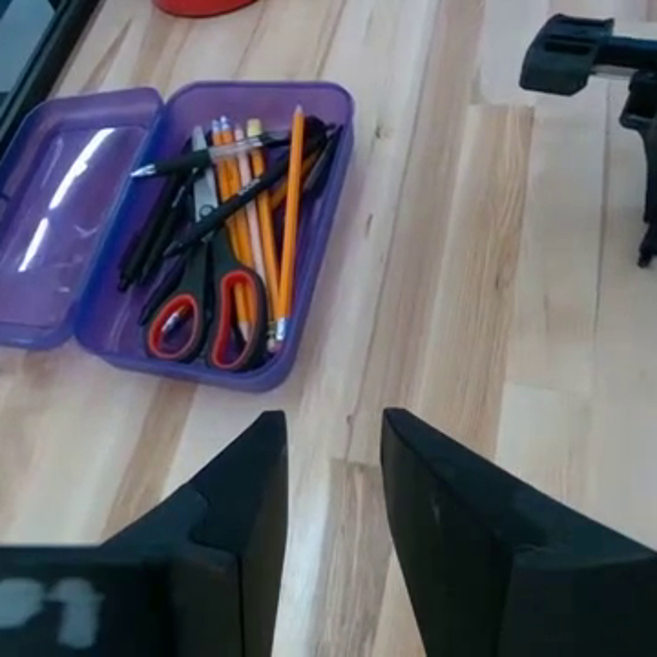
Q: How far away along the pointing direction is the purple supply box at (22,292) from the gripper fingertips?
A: About 30.9 cm.
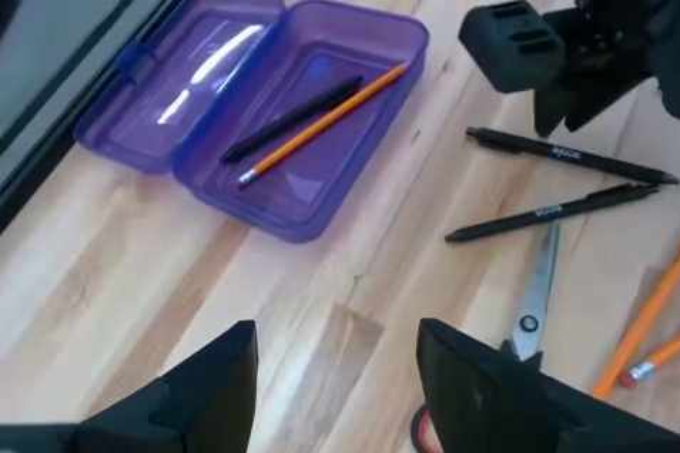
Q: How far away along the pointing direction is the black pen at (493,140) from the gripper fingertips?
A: About 27.0 cm.
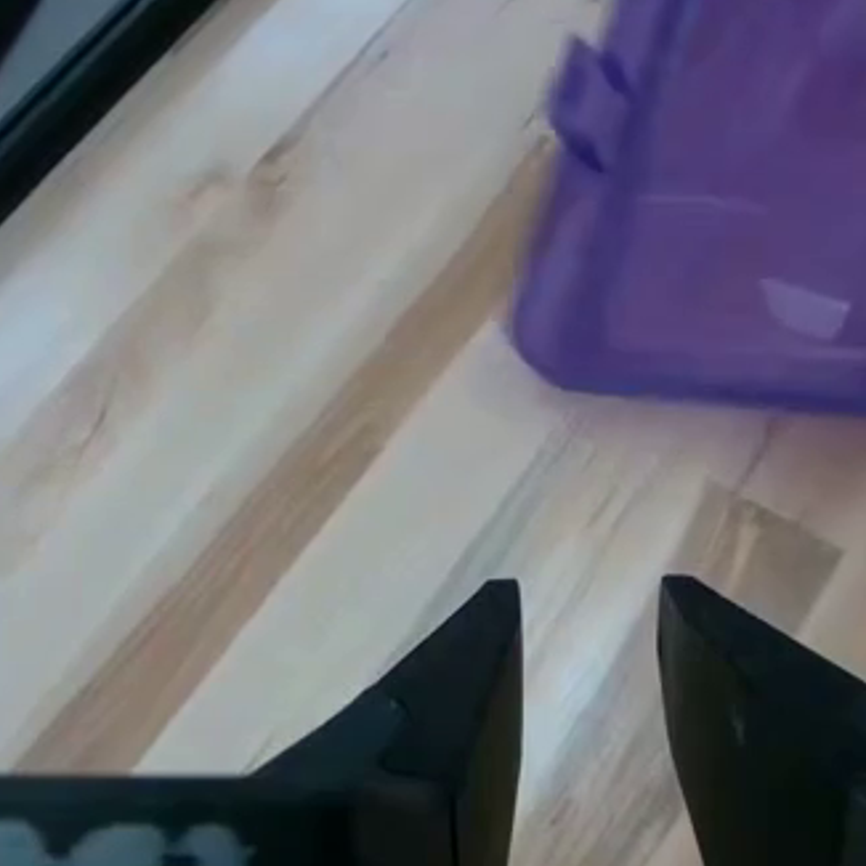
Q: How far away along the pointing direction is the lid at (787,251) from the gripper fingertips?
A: About 16.8 cm.
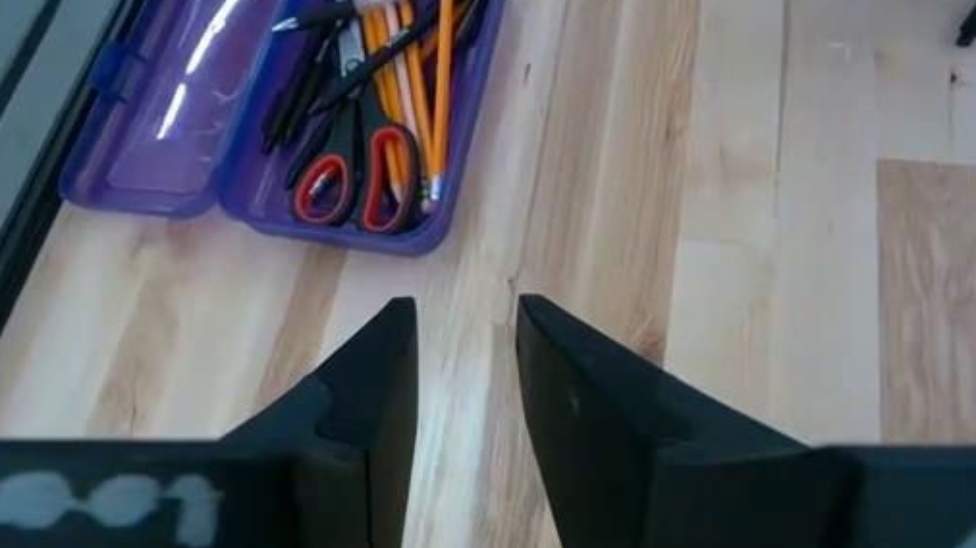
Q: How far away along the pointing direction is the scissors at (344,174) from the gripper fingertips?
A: About 24.2 cm.
